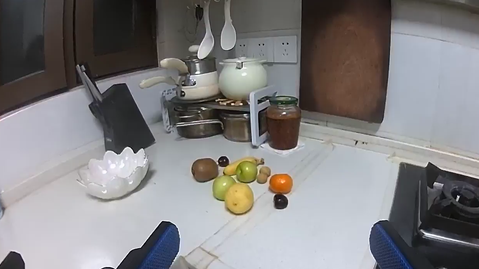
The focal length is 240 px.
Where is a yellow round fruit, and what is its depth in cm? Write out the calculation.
Location: (239, 195)
Opposite edges: (224, 198), (253, 198)
Size in the image = 253 - 224 = 29 px
Actual size ≈ 5.2 cm
Depth = focal length · actual size / size in the image = 240 · 5.2 / 29 = 43.0 cm
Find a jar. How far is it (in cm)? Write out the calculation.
Location: (282, 113)
Opposite edges: (283, 96), (283, 150)
Size in the image = 150 - 96 = 54 px
Actual size ≈ 15.5 cm
Depth = focal length · actual size / size in the image = 240 · 15.5 / 54 = 68.9 cm
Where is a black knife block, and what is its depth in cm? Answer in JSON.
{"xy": [125, 127], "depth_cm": 63.9}
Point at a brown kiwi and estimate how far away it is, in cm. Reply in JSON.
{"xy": [204, 169], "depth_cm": 52.3}
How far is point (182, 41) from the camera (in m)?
0.839
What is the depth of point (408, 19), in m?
0.495
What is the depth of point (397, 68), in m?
0.568
